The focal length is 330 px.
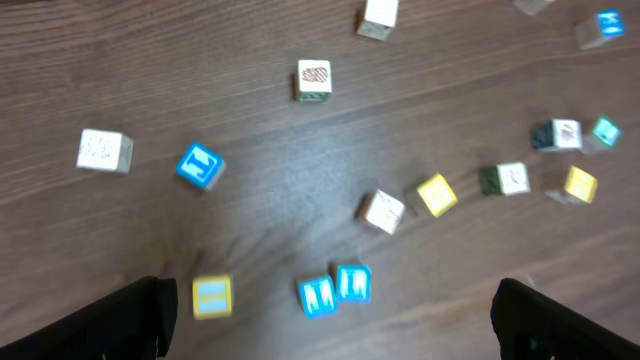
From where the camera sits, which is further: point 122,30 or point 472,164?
point 472,164

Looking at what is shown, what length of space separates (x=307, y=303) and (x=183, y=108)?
0.216 metres

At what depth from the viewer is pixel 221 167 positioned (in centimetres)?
28.7

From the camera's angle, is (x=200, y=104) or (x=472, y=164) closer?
(x=200, y=104)

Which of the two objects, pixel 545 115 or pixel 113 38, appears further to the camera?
pixel 545 115

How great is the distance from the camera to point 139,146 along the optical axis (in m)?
0.301

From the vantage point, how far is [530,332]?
0.250 ft

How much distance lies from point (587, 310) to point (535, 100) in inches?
9.87

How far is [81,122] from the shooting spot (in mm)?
294

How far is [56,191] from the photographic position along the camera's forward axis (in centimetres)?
28.5

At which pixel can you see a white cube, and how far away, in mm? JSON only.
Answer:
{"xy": [103, 151], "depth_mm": 265}

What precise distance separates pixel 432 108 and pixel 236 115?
0.211 m

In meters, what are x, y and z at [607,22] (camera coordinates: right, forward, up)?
(0.332, 0.374, 0.184)

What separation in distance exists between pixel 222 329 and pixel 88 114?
0.233 metres

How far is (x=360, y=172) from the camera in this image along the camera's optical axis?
1.105 ft

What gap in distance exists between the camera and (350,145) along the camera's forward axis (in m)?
0.338

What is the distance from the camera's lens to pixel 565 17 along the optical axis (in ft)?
1.331

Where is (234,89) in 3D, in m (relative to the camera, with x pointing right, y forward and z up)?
(-0.086, 0.322, 0.091)

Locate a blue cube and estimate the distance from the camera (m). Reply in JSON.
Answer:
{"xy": [199, 165], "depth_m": 0.279}
